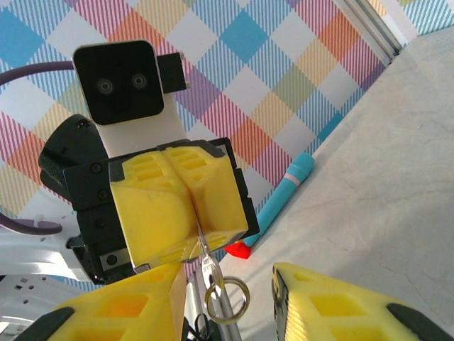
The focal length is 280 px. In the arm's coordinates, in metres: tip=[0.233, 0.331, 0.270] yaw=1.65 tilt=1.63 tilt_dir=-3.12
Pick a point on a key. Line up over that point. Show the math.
Key: at (209, 264)
Where the gripper would land: (228, 276)
Offset right in the image ~ -0.005 m
Offset up in the image ~ 0.005 m
Image right, in the arm's axes = (cos(yaw), sin(yaw)) = (cos(1.65), sin(1.65)) = (-0.079, 0.997)
Image up, in the arm's axes = (-sin(yaw), cos(yaw)) = (-0.997, -0.079)
Move = offset right * image right + offset up * image up = -0.005 * (-0.079, 0.997) + 0.005 * (-0.997, -0.079) = (-0.005, -0.005) m
New position = tip + move = (0.233, 0.331) + (-0.005, -0.005) = (0.228, 0.326) m
Distance to move = sqrt((-0.005)**2 + (-0.005)**2) = 0.007 m
Lined up before moving (within 0.02 m)? 0.007 < 0.02, so yes
